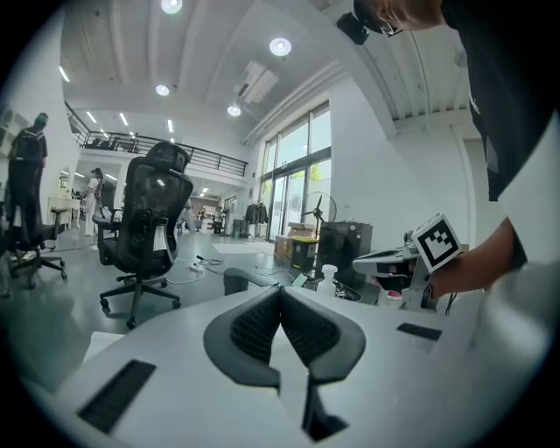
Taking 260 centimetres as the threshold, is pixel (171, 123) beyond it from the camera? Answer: yes
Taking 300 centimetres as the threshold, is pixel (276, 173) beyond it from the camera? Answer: yes
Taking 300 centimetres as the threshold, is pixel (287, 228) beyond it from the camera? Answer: yes
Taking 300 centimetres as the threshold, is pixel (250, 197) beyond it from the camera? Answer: yes
